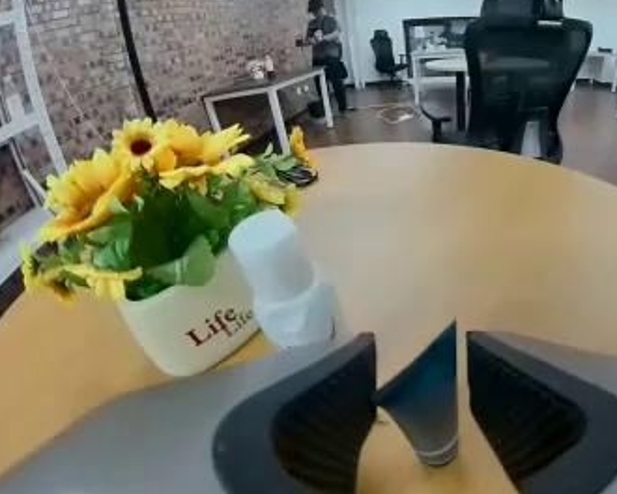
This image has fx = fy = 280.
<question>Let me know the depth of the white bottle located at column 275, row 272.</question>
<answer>4.8in</answer>
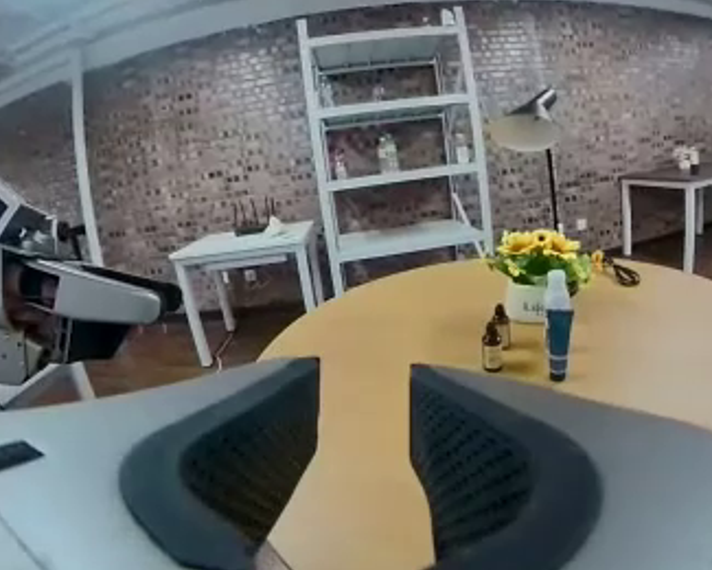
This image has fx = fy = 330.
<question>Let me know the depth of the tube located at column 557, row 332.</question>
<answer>17.3in</answer>
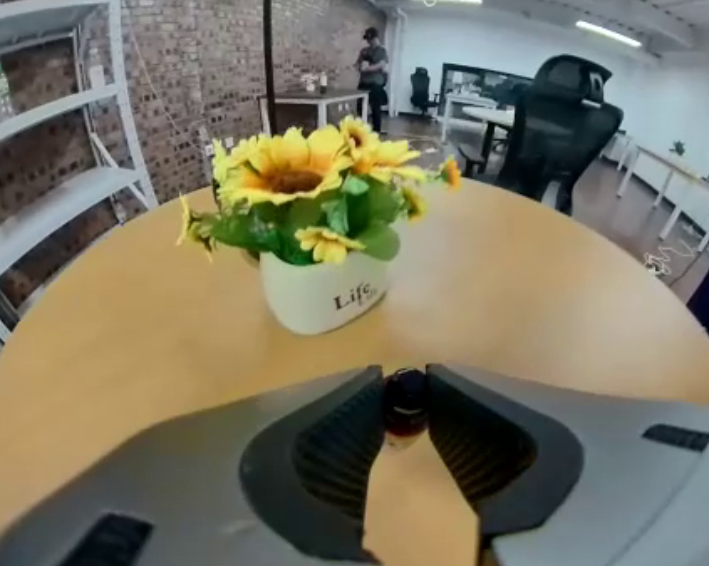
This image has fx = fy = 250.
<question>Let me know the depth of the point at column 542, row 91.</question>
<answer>22.1in</answer>
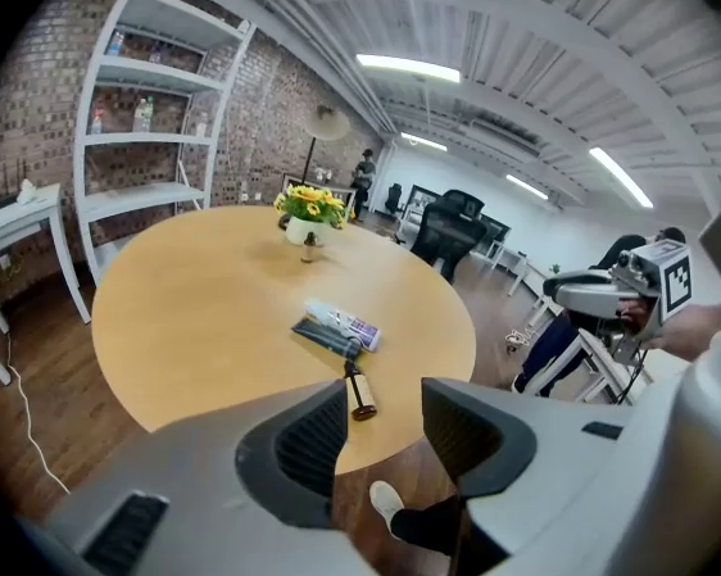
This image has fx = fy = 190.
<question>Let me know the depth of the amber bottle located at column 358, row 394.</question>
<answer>8.5in</answer>
